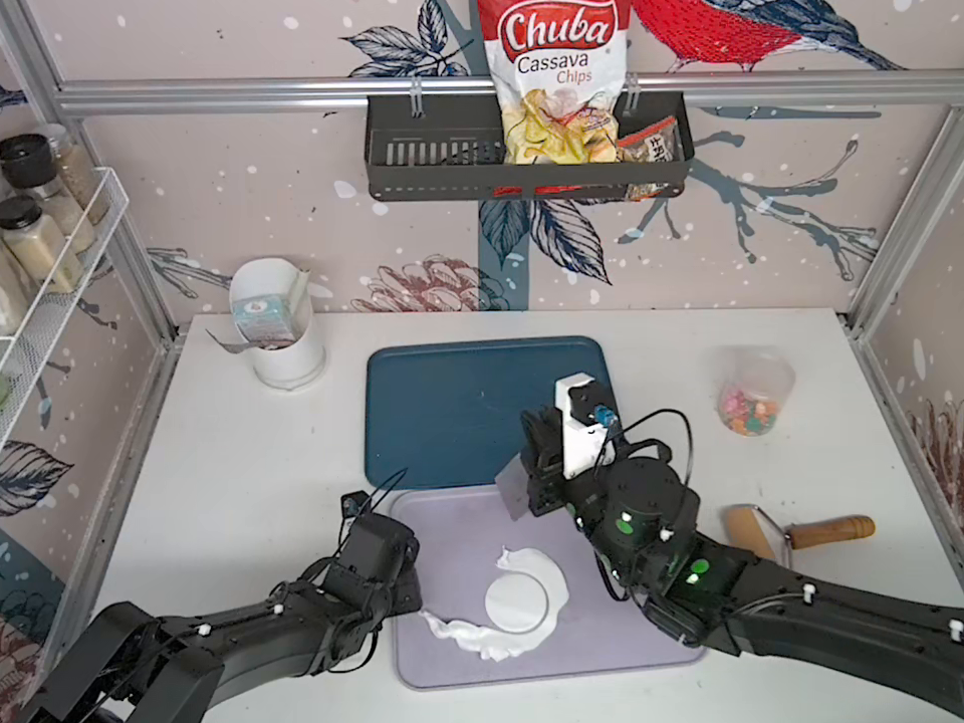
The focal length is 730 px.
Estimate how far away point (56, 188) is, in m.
0.829
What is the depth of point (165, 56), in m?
0.915
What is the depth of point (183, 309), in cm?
124.8
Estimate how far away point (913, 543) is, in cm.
97.2
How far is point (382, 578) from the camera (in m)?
0.739
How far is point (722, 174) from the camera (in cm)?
109.7
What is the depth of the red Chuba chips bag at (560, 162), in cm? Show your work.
True span ≈ 13.4 cm
Edge pixels: (505, 164), (616, 161)
Span in the image = √((616 - 505)² + (164 - 161)²) = 111 px
Depth = focal length × true span / span in the image = 730 × 13.4 / 111 = 88.1 cm
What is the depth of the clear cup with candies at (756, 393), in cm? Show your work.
True span ≈ 12.9 cm
Edge pixels: (756, 350), (756, 436)
Span in the image = 436 - 350 = 86 px
Depth = focal length × true span / span in the image = 730 × 12.9 / 86 = 109.5 cm
